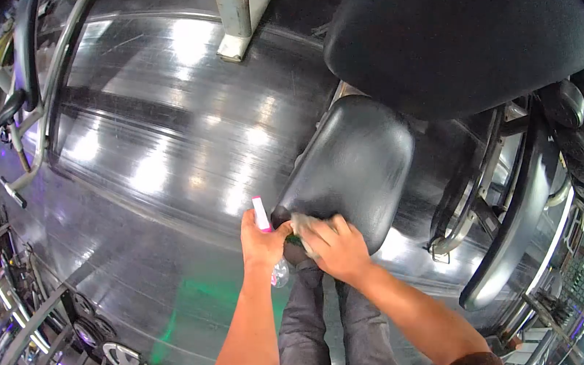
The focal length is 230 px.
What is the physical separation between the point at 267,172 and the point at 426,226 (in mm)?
798

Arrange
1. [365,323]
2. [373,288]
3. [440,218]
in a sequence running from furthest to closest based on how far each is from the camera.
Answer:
1. [440,218]
2. [365,323]
3. [373,288]

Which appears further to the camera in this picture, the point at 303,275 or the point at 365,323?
the point at 303,275

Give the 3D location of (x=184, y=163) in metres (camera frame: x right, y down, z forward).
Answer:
(-0.442, -0.084, 0.856)

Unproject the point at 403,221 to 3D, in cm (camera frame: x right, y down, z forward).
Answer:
(51.2, 17.4, 93.2)

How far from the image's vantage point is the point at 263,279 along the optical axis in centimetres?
32.3

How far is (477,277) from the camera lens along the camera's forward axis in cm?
58.3

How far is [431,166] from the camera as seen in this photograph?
922mm

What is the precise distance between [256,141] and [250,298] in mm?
630

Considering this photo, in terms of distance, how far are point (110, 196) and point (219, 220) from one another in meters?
0.635

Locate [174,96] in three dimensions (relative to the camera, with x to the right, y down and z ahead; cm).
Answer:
(-48.2, -36.1, 79.3)

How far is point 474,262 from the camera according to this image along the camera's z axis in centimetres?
104.0

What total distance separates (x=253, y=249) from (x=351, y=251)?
0.164 metres

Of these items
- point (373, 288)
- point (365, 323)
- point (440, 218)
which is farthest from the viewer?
point (440, 218)

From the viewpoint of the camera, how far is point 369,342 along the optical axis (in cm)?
45.2

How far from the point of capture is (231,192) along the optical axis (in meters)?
0.858

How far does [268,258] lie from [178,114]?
74.3cm

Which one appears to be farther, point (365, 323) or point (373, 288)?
point (365, 323)

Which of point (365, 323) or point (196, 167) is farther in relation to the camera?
point (196, 167)

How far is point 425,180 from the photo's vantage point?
914 mm

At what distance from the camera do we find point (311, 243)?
372mm

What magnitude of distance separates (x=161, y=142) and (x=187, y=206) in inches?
11.73

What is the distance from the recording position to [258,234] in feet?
1.235
